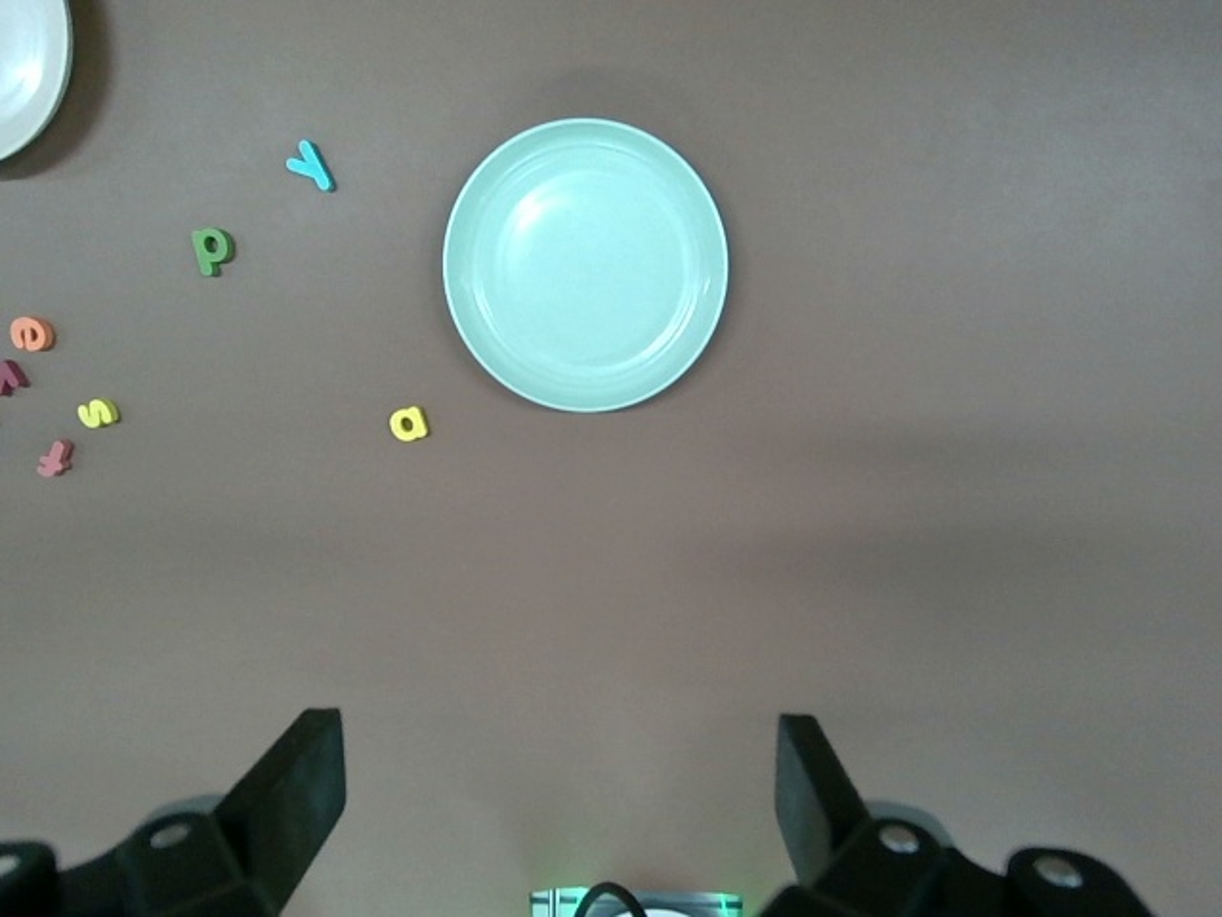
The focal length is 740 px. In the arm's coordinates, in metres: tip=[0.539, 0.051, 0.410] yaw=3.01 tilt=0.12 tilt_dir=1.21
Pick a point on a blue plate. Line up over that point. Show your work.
Blue plate: pixel (587, 262)
Where the gripper would land: (610, 415)
Error right in the picture ≈ -0.016 m
Error up in the picture ≈ 0.113 m
Picture right, in the arm's axes = (cos(yaw), sin(yaw)) = (cos(3.01), sin(3.01)) = (-0.991, 0.131)
Picture up, in the arm's axes = (-sin(yaw), cos(yaw)) = (-0.131, -0.991)
Move = error right × picture right + error up × picture up = -0.016 × (-0.991, 0.131) + 0.113 × (-0.131, -0.991) = (0.001, -0.114) m
New position = tip + move = (0.539, 0.051) + (0.001, -0.114) = (0.540, -0.063) m
Length of the move = √(0.001² + (-0.114)²) = 0.114 m
Lined up already (within 0.02 m)? 0.114 ≥ 0.02, so no
